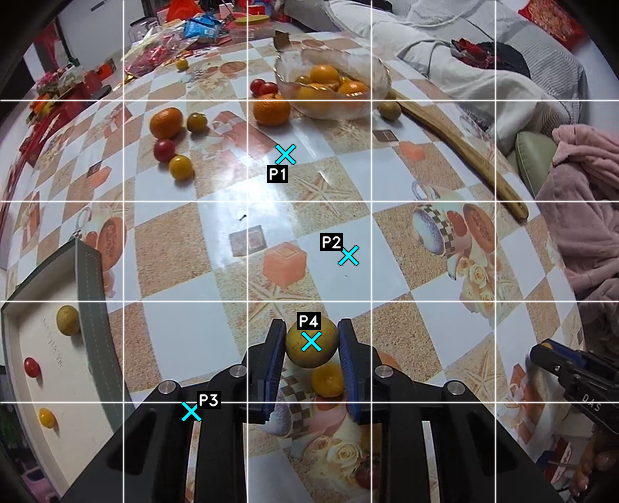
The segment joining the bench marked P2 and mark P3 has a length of 13.8cm.
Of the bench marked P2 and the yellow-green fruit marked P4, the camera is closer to the yellow-green fruit.
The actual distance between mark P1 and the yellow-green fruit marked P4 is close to 16.2cm.
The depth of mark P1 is 19.5cm.
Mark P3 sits 6.1cm from the camera.
